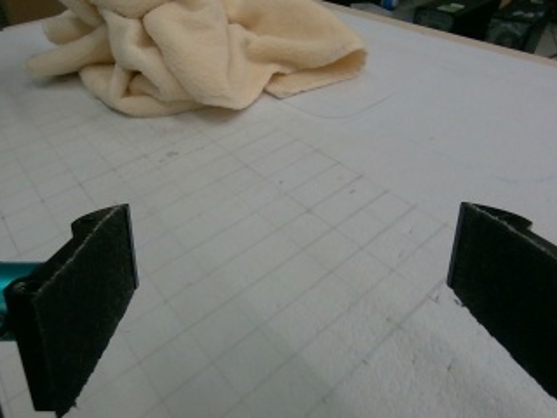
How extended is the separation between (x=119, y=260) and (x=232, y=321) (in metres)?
0.09

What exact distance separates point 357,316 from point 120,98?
25.3cm

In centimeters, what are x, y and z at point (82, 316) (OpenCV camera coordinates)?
(-3.8, 2.1, 7.1)

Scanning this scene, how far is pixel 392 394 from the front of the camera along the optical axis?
145 millimetres

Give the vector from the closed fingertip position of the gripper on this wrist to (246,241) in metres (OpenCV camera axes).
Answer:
(-0.018, 0.011, 0.090)

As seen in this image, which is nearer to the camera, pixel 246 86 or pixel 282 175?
pixel 282 175

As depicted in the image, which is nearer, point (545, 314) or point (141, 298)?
point (545, 314)

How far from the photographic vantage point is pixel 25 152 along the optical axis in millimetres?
267

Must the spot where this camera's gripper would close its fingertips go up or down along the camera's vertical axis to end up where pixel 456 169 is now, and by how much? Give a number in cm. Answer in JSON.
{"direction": "up", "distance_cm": 3.1}

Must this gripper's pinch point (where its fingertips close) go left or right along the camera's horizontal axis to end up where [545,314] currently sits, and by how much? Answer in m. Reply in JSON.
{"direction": "right", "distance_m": 0.048}

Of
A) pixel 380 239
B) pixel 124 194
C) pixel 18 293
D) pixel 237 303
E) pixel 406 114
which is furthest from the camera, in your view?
pixel 406 114

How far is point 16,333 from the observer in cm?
5.8

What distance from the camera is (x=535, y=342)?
74 millimetres

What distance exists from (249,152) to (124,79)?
131mm

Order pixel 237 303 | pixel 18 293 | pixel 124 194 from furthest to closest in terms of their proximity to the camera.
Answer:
pixel 124 194, pixel 237 303, pixel 18 293

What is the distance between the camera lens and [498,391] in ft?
0.48

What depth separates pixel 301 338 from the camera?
16.1 cm

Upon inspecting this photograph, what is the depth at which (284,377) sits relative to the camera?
0.490 feet

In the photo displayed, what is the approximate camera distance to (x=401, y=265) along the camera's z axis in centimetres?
19.1

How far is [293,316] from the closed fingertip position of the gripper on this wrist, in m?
0.07

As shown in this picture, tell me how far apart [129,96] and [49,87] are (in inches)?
4.29

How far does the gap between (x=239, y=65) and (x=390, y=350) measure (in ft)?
0.85

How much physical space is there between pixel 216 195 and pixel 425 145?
150 millimetres

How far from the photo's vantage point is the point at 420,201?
0.23 meters

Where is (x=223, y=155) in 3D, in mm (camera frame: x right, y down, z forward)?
(-38, -37, 261)

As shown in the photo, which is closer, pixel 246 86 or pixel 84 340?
pixel 84 340

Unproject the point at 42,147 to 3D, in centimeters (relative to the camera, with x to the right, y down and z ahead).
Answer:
(-17.7, -4.7, 27.1)
